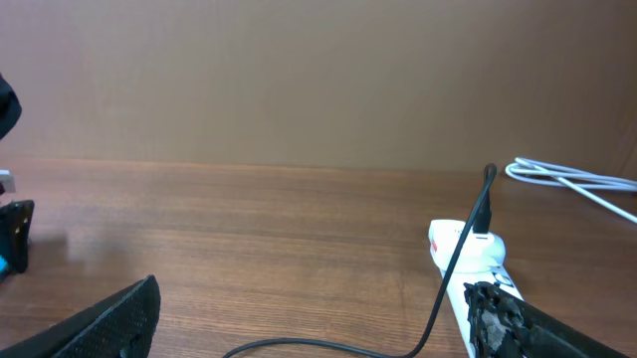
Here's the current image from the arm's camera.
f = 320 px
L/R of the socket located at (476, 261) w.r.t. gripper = Right
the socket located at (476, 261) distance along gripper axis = 19.5 cm
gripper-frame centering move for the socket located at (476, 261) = Right 16.4 cm, then down 14.4 cm
